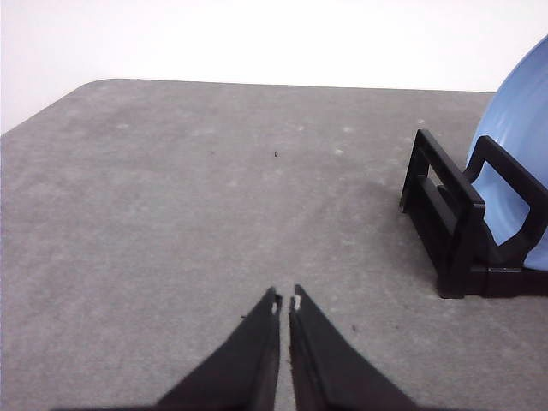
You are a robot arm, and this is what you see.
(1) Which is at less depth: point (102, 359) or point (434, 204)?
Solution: point (102, 359)
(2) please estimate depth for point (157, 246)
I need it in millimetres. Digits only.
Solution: 322
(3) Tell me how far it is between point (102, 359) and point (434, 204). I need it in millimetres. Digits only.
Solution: 256
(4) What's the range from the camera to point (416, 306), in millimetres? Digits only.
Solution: 271
